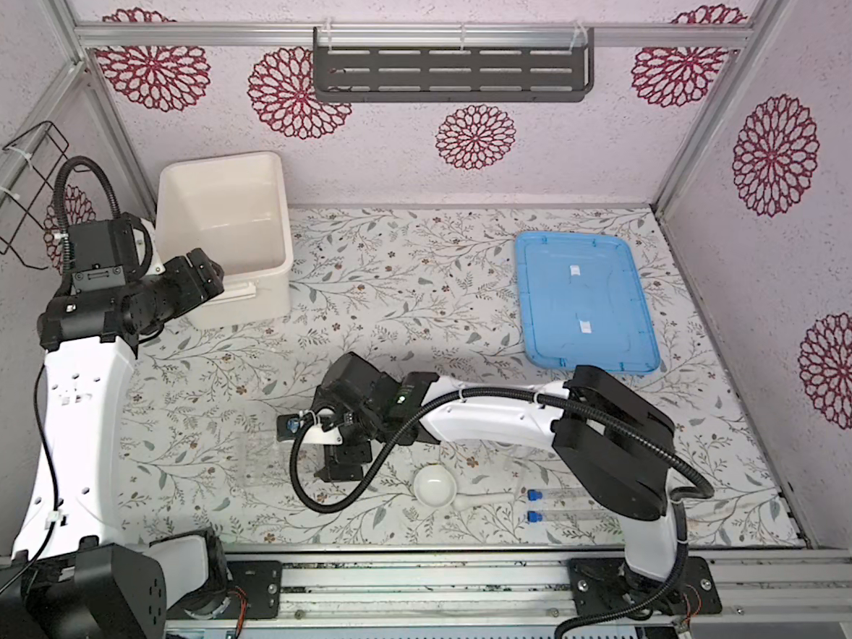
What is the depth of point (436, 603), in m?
0.745
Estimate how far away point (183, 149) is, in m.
1.154
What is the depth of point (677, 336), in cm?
102.4
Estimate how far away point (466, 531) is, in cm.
80.7
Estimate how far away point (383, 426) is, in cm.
66.1
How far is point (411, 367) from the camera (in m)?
0.974
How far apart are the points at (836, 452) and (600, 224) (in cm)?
58.4
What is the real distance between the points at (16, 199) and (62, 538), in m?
0.554
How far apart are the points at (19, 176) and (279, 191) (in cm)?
41.5
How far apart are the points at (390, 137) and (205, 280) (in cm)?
59.0
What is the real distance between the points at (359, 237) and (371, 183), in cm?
14.2
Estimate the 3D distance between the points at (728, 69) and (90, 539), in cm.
119.6
